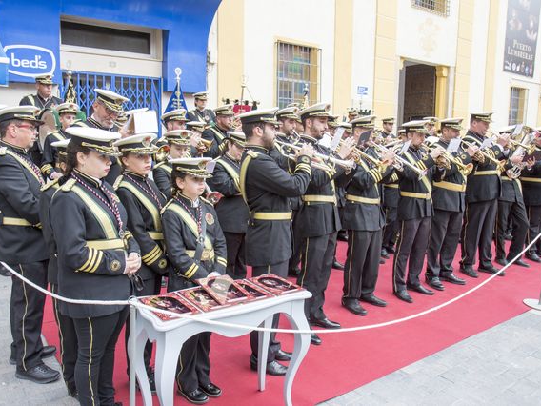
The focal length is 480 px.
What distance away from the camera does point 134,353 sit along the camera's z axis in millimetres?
2566

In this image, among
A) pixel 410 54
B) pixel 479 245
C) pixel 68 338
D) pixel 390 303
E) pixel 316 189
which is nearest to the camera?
pixel 68 338

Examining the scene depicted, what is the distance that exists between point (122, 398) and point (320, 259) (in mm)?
2005

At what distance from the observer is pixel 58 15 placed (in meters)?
7.83

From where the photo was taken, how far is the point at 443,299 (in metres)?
5.48

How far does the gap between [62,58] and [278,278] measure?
6938 mm

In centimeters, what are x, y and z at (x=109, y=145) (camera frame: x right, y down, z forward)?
(-89, -32, 265)

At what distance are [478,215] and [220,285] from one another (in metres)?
4.63

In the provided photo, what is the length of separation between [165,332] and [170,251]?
67cm

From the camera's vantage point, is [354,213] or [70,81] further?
[70,81]

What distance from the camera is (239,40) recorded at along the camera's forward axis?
10211mm

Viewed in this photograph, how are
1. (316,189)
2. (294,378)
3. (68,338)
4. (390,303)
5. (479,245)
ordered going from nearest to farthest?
(68,338), (294,378), (316,189), (390,303), (479,245)

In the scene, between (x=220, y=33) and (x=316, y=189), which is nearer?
(x=316, y=189)

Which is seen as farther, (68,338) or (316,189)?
(316,189)

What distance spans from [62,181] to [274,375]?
212cm

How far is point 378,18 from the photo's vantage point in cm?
1305

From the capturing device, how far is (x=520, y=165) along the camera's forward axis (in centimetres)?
661

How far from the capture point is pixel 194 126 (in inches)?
220

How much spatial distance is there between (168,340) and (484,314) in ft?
12.5

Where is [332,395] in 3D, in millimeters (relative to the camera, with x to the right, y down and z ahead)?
(441, 1356, 3415)

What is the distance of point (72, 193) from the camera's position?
8.32 feet

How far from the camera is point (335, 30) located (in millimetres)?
12125

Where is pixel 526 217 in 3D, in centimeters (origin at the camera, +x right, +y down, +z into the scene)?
(368, 21, 700)
